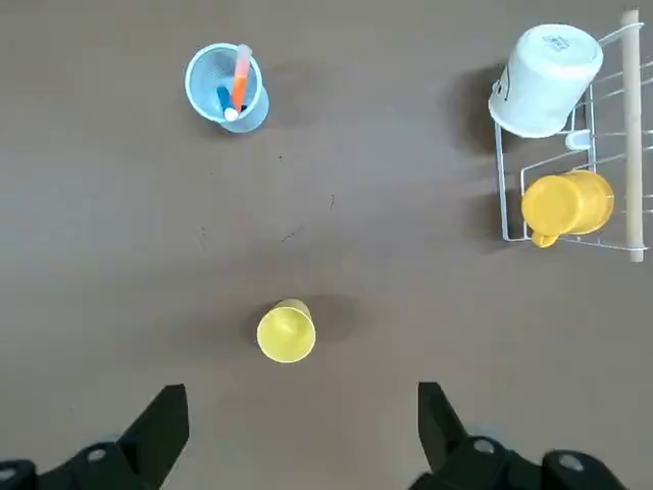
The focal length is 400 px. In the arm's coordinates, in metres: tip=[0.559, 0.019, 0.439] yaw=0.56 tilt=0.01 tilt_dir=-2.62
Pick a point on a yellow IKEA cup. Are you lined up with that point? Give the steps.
Yellow IKEA cup: pixel (572, 203)
Going straight down, the gripper lands at: (327, 250)
Offset right in the image ≈ 0.261 m
Offset up in the image ≈ 0.068 m
Image right, in the arm's axes = (cos(yaw), sin(yaw)) = (cos(0.56), sin(0.56)) = (0.847, 0.531)
Image up, in the arm's axes = (-sin(yaw), cos(yaw)) = (-0.531, 0.847)
Move = offset right × image right + offset up × image up = 0.261 × (0.847, 0.531) + 0.068 × (-0.531, 0.847) = (0.185, 0.196) m
New position = tip + move = (0.559, 0.019) + (0.185, 0.196) = (0.744, 0.215) m
Length of the move = √(0.185² + 0.196²) = 0.270 m
Lined up (within 0.02 m)? 0.270 ≥ 0.02, so no
